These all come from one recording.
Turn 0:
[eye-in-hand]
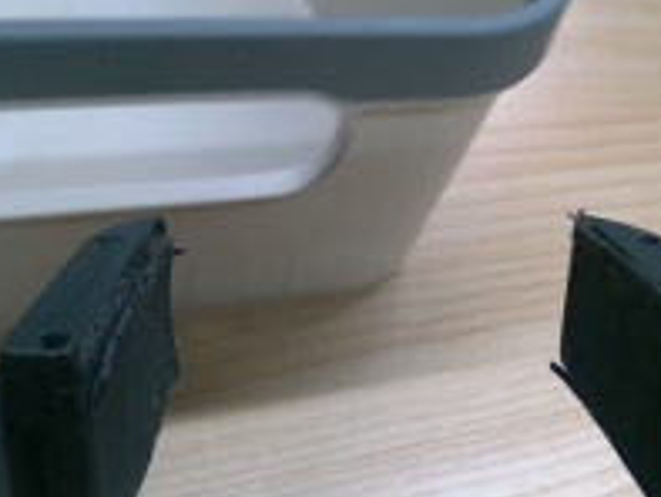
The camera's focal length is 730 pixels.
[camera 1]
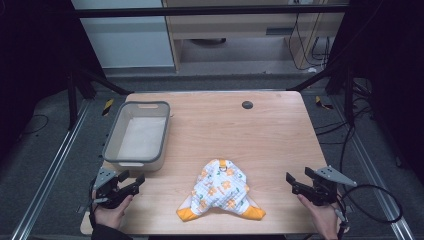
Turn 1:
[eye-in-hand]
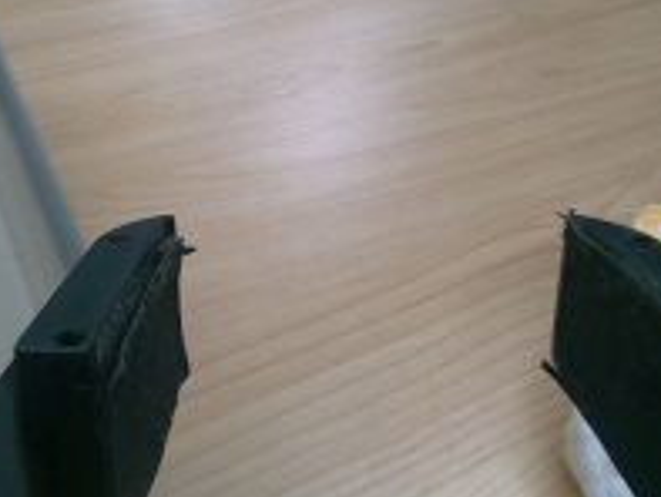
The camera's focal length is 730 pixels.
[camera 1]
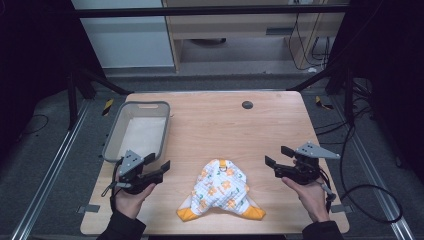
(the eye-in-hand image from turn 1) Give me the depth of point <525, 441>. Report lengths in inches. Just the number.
9.8
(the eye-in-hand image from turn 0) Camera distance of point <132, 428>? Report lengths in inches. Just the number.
3.1
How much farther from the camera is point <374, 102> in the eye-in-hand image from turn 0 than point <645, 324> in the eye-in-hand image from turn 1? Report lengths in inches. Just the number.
2.2
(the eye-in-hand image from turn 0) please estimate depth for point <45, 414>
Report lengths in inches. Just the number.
2.7
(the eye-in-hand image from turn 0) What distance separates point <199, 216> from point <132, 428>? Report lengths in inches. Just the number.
3.2
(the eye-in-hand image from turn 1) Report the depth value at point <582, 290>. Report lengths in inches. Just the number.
3.6
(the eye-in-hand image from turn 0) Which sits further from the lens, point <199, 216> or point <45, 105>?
point <199, 216>
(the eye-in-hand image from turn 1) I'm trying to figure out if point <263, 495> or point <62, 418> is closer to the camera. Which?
point <62, 418>
